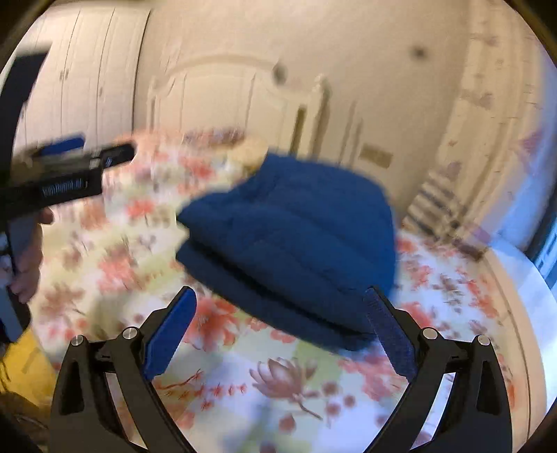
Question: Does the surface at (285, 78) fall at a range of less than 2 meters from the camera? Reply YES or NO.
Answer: YES

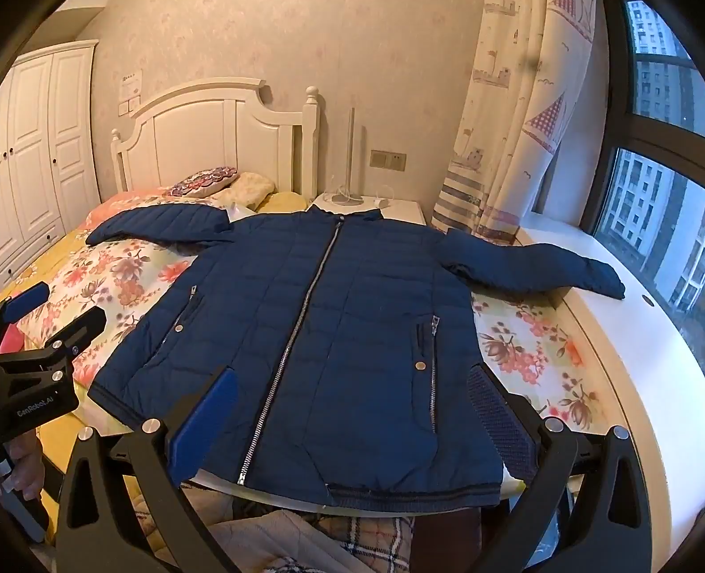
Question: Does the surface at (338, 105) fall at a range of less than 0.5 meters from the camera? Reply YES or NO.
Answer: NO

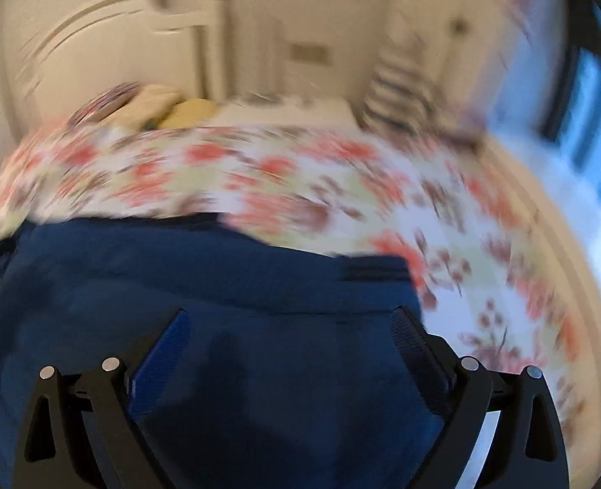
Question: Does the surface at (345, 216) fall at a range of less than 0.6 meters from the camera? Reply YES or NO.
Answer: YES

